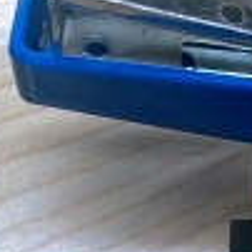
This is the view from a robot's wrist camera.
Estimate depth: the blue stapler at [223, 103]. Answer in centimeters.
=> 7.9 centimeters
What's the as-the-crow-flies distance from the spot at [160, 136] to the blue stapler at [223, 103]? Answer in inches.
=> 1.6 inches
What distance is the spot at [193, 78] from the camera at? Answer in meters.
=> 0.076 meters
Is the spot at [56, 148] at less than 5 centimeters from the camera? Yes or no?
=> no
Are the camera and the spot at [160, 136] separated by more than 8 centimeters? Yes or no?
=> yes
